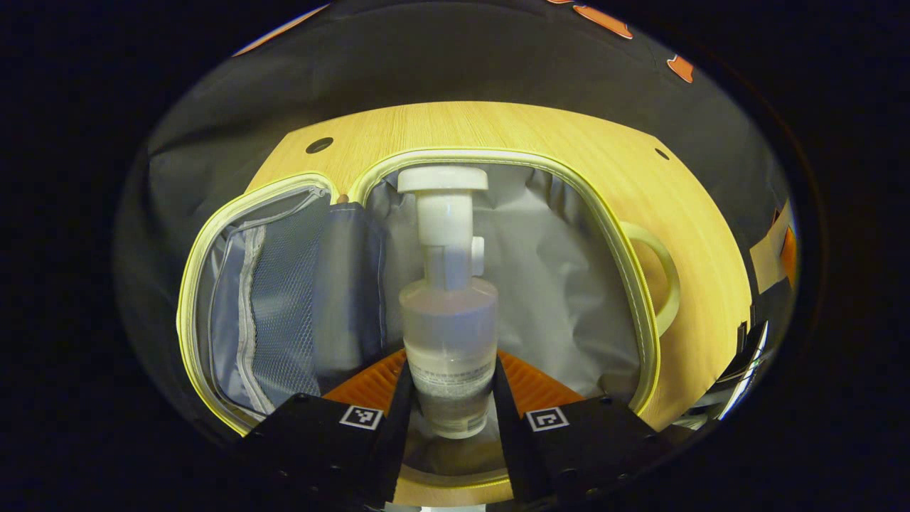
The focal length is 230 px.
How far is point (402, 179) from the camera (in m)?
0.081
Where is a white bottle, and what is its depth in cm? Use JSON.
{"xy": [446, 301], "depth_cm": 9.1}
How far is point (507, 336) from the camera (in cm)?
17.5
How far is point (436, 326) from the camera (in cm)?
8.8
